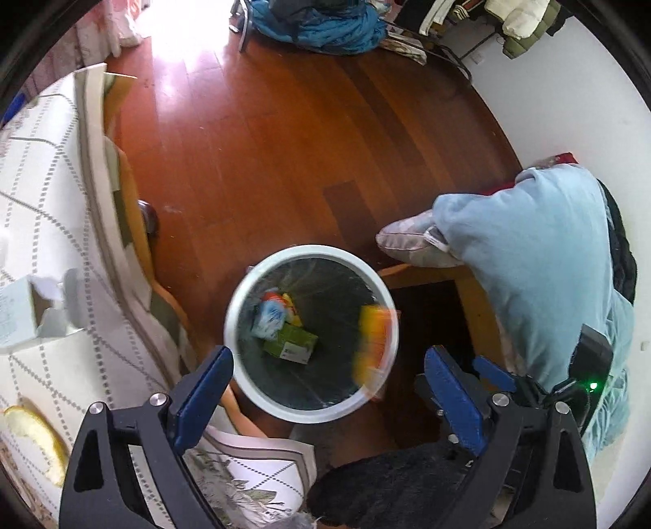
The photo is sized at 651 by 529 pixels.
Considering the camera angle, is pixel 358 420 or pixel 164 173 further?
pixel 358 420

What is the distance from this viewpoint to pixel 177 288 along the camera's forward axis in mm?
485

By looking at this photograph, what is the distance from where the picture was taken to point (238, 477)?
0.195 m

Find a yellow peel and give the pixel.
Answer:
(36,431)

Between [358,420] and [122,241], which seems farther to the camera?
[358,420]

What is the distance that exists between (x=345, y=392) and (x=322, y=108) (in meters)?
0.797

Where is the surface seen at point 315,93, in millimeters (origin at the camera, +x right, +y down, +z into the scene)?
(-44, -612, 680)

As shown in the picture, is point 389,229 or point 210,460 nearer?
point 210,460

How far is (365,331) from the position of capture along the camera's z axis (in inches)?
15.72

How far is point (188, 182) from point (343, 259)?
0.451m

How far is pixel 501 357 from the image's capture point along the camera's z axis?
0.286 m

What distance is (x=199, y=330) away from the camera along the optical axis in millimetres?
492

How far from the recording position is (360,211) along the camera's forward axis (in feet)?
2.231

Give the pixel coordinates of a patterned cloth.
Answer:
(49, 203)

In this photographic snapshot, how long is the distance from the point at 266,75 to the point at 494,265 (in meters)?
0.863

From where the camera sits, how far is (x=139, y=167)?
46.3 cm

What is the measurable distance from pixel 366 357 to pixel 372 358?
0.014 metres

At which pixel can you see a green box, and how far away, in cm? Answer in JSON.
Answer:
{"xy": [291, 346], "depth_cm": 46.2}

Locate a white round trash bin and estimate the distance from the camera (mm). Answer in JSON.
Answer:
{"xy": [244, 293], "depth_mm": 286}

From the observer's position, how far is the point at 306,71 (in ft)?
2.237

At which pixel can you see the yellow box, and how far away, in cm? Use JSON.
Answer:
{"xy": [372, 346], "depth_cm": 37.0}

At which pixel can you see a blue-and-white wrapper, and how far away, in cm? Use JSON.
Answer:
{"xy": [268, 317], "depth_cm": 43.8}

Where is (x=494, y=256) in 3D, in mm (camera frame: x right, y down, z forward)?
(173, -19, 218)
